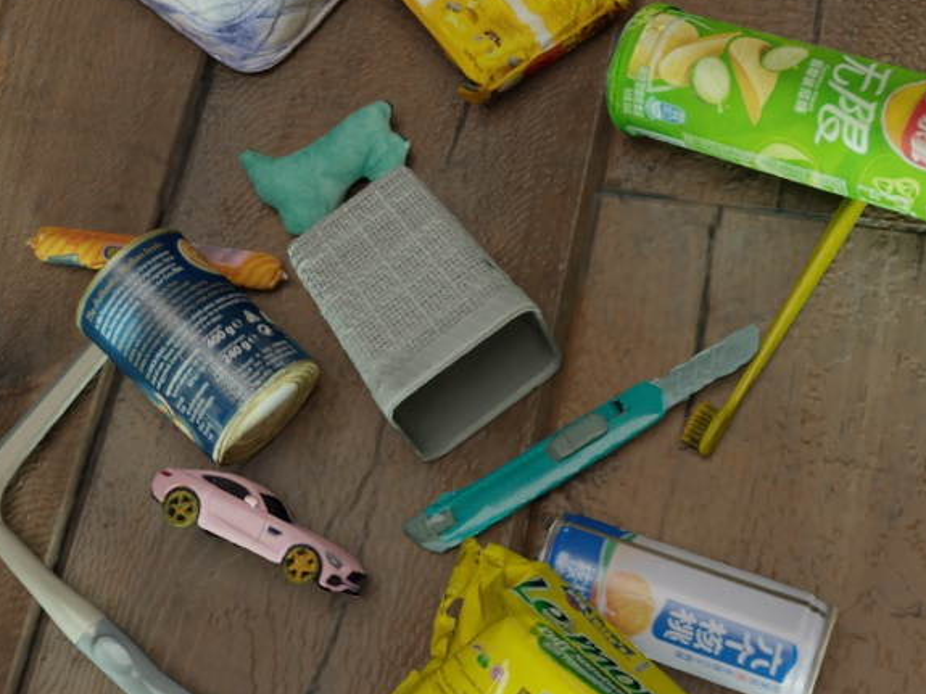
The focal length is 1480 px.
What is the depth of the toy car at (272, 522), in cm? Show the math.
Edge pixels: (153, 476), (366, 577)
Real size across the line of sight: about 12.0 cm
Size in pixels = sqrt((366 - 153)^2 + (577 - 476)^2) = 236 px
Distance = focal length * real size / size in pixels = 1480 * 12.0 / 236 = 75.3 cm
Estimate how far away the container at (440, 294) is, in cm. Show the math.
Edge pixels: (345, 199), (504, 411)
Real size across the line of sight: about 13.6 cm
Size in pixels = sqrt((504 - 345)^2 + (411 - 199)^2) = 265 px
Distance = focal length * real size / size in pixels = 1480 * 13.6 / 265 = 76.0 cm
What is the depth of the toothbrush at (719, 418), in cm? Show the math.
Edge pixels: (848, 199), (691, 450)
Real size across the line of sight: about 15.1 cm
Size in pixels = sqrt((848 - 691)^2 + (450 - 199)^2) = 296 px
Distance = focal length * real size / size in pixels = 1480 * 15.1 / 296 = 75.5 cm
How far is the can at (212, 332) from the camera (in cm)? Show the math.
Edge pixels: (107, 260), (281, 429)
Real size across the line of sight: about 12.7 cm
Size in pixels = sqrt((281 - 107)^2 + (429 - 260)^2) = 243 px
Distance = focal length * real size / size in pixels = 1480 * 12.7 / 243 = 77.3 cm
